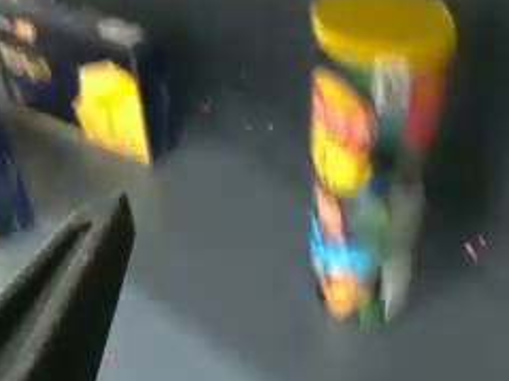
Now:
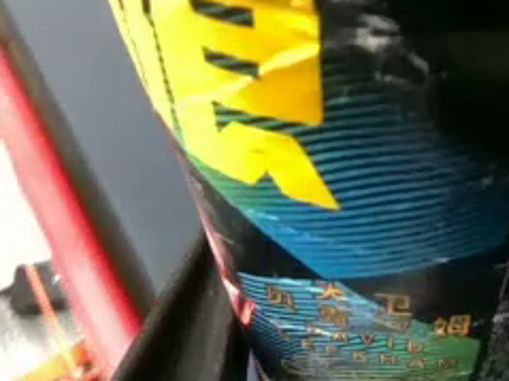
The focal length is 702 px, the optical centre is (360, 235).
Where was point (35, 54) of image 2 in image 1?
out of view
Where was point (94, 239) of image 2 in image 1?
out of view
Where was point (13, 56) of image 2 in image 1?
out of view
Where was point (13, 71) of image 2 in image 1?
out of view
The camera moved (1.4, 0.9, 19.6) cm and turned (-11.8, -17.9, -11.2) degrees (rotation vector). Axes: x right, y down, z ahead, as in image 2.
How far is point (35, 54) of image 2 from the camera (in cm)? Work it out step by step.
Match in image 1: out of view, so can't triangulate
Depth by eye ≈ 30.0 cm
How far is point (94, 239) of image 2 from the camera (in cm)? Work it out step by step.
Match in image 1: out of view, so can't triangulate
Depth by eye ≈ 24.5 cm
